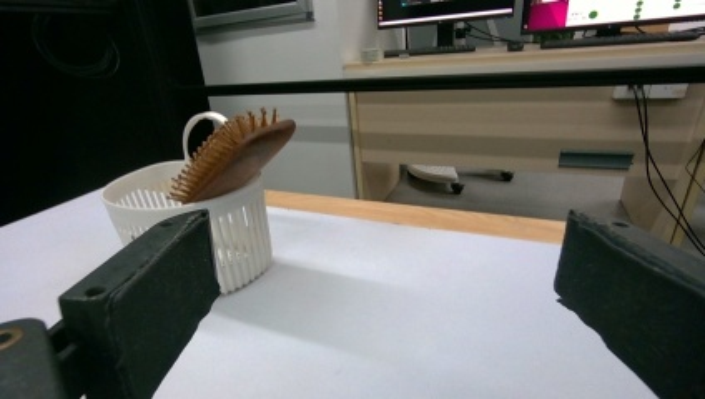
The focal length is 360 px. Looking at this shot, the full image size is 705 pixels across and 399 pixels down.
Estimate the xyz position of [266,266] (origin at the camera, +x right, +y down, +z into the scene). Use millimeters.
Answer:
(-88, 70, 376)

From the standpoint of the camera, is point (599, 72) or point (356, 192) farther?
point (356, 192)

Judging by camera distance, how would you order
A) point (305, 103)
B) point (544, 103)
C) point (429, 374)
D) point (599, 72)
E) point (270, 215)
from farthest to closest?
point (305, 103)
point (544, 103)
point (599, 72)
point (270, 215)
point (429, 374)

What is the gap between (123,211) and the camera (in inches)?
11.99

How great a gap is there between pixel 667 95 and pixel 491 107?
494mm

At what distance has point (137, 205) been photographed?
0.388m

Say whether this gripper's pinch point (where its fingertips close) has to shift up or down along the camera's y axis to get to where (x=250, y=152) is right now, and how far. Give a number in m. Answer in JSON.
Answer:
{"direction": "up", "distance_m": 0.042}

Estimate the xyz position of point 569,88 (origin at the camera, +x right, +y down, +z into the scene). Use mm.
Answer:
(716, -363, 1180)

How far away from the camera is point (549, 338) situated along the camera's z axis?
263 millimetres

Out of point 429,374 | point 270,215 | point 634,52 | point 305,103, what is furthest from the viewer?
point 305,103

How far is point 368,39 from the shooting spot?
1.659m

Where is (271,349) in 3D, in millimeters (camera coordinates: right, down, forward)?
(-61, 116, 277)

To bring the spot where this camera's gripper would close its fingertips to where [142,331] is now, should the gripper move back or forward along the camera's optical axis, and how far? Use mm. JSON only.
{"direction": "back", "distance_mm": 48}

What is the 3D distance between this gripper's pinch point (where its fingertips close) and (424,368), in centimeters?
18.0

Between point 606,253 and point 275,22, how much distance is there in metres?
1.626

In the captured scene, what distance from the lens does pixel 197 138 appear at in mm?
1597

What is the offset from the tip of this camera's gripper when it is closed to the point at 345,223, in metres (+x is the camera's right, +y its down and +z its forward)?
(-0.017, 0.024, 0.346)

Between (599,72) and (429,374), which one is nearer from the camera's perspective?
(429,374)

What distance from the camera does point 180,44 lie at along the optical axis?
56.38 inches

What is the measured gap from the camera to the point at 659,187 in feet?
3.922

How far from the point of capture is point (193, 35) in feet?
4.645

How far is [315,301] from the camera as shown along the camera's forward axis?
12.81 inches

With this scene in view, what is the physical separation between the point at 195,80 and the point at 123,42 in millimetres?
300

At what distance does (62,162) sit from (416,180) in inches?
66.23

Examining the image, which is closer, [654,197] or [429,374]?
[429,374]

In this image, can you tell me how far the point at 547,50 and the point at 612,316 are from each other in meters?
1.410

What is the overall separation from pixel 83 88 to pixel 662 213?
2148mm
